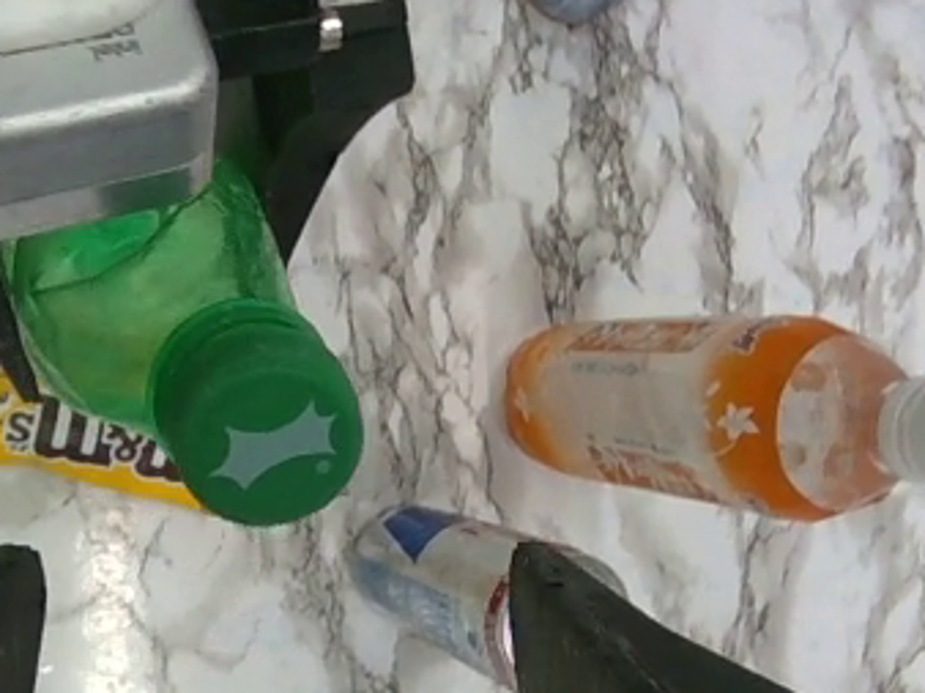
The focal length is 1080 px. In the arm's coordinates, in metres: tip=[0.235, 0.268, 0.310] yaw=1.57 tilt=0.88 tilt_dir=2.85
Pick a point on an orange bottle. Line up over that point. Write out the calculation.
Orange bottle: pixel (775, 414)
Spot straight below the gripper: (62, 453)
Gap right in the image ≈ 0.194 m
Gap up in the image ≈ 0.014 m
Image right, in the arm's axes = (cos(yaw), sin(yaw)) = (cos(1.57), sin(1.57)) = (0.001, 1.000)
Image up, in the arm's axes = (-sin(yaw), cos(yaw)) = (-1.000, 0.001)
Move = gap right · image right + gap up · image up = 0.194 · (0.001, 1.000) + 0.014 · (-1.000, 0.001) = (-0.014, 0.194) m
Goal = tip + move = (0.235, 0.268) + (-0.014, 0.194) = (0.221, 0.462) m
Distance to move = √((-0.014)² + 0.194²) = 0.195 m
Lined up before the move (within 0.02 m)? 0.195 ≥ 0.02, so no
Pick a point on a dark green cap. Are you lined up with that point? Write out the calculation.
Dark green cap: pixel (258, 414)
Spot straight below the gripper: (62, 453)
Gap right in the image ≈ 0.002 m
Gap up in the image ≈ 0.021 m
Image right, in the arm's axes = (cos(yaw), sin(yaw)) = (cos(1.57), sin(1.57)) = (0.001, 1.000)
Image up, in the arm's axes = (-sin(yaw), cos(yaw)) = (-1.000, 0.001)
Move = gap right · image right + gap up · image up = 0.002 · (0.001, 1.000) + 0.021 · (-1.000, 0.001) = (-0.021, 0.002) m
Goal = tip + move = (0.235, 0.268) + (-0.021, 0.002) = (0.214, 0.270) m
Distance to move = √((-0.021)² + 0.002²) = 0.021 m
Lined up (within 0.02 m)? 0.021 ≥ 0.02, so no
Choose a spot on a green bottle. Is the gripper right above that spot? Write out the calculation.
Green bottle: pixel (160, 319)
Spot straight below the gripper: (62, 453)
Gap right in the image ≈ -0.006 m, after correcting for the viewing angle (in raw pixels, the point is right of the landing spot)
Gap up in the image ≈ 0.037 m
Image right, in the arm's axes = (cos(yaw), sin(yaw)) = (cos(1.57), sin(1.57)) = (0.001, 1.000)
Image up, in the arm's axes = (-sin(yaw), cos(yaw)) = (-1.000, 0.001)
Move = gap right · image right + gap up · image up = -0.006 · (0.001, 1.000) + 0.037 · (-1.000, 0.001) = (-0.037, -0.006) m
Goal = tip + move = (0.235, 0.268) + (-0.037, -0.006) = (0.198, 0.262) m
Distance to move = √((-0.037)² + (-0.006)²) = 0.037 m
Lined up (within 0.02 m)? 0.037 ≥ 0.02, so no
